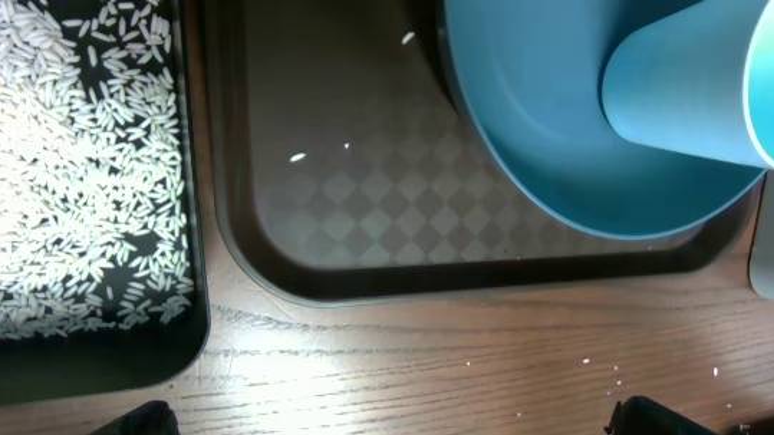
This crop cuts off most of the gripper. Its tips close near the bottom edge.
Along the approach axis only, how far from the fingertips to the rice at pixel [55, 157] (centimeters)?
10.5 cm

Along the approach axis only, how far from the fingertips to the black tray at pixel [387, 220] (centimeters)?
13.8 cm

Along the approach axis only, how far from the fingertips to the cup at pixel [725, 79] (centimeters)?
10.5 cm

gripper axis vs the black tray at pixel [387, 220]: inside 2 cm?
Yes

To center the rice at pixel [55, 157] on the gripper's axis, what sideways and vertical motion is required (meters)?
0.128 m left / 0.030 m up

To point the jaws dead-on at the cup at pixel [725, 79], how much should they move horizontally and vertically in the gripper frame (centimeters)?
11.9 cm right / 5.7 cm up

